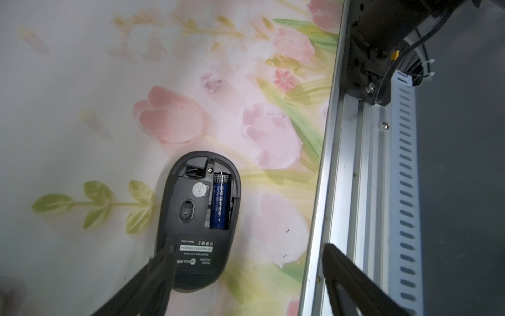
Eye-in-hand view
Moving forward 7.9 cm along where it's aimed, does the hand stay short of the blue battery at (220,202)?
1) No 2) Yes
1) No
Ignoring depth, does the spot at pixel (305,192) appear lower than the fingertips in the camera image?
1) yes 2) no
2) no
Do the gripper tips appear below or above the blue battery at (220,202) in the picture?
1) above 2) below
2) below
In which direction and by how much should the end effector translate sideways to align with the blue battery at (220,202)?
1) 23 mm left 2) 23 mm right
1) 23 mm left
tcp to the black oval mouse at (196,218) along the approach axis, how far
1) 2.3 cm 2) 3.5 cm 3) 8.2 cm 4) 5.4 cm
2) 3.5 cm
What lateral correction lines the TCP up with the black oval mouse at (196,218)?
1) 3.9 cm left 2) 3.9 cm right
1) 3.9 cm left
